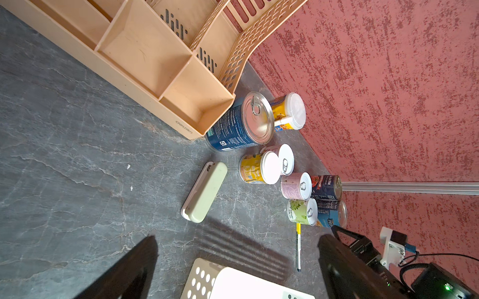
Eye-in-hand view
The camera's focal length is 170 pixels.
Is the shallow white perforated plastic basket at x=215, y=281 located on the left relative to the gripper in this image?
yes
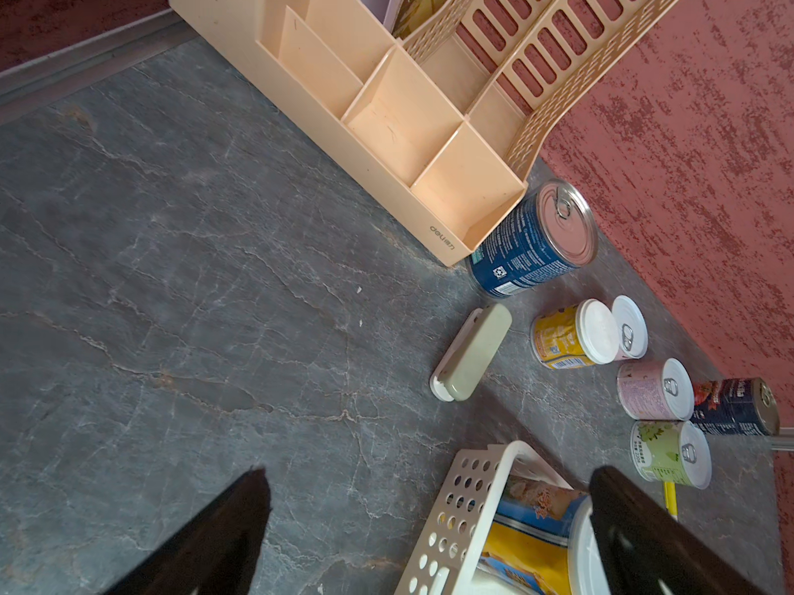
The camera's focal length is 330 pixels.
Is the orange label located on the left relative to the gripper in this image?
no
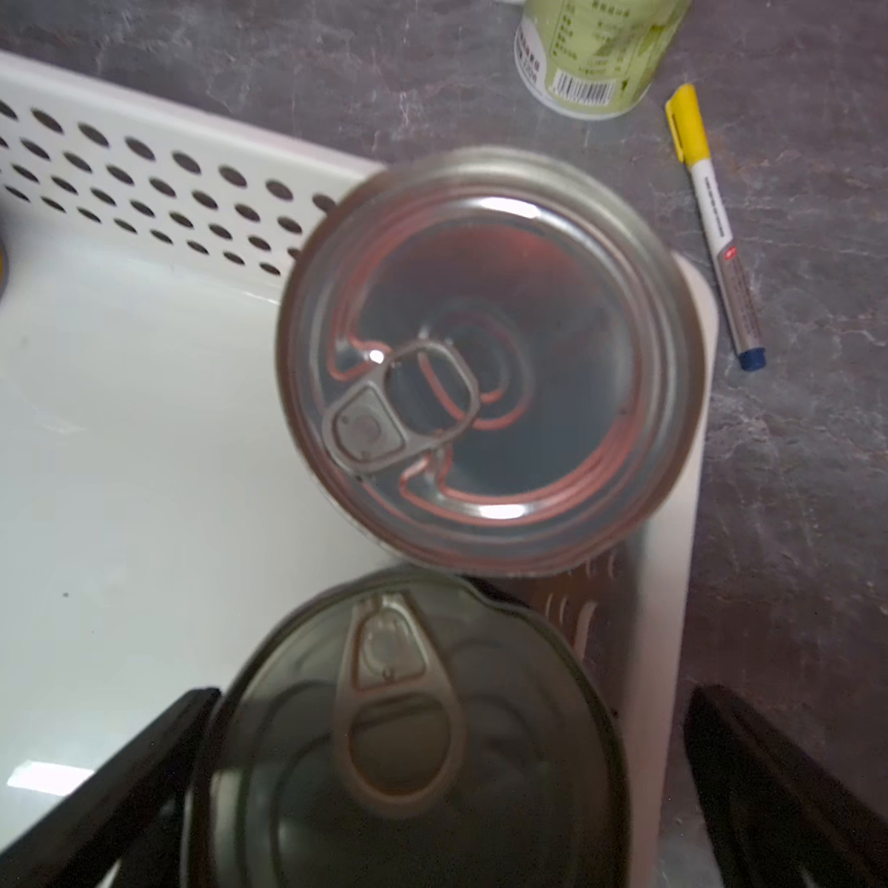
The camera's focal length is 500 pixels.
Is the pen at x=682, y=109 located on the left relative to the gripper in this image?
no
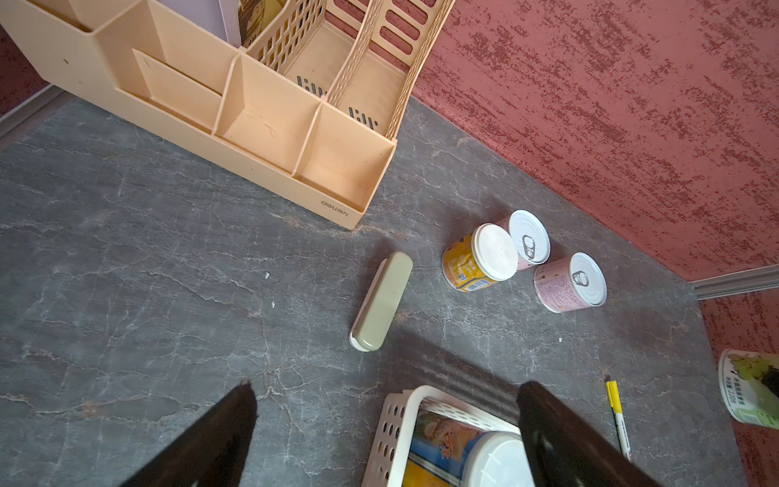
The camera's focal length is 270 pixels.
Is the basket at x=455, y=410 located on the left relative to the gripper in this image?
no
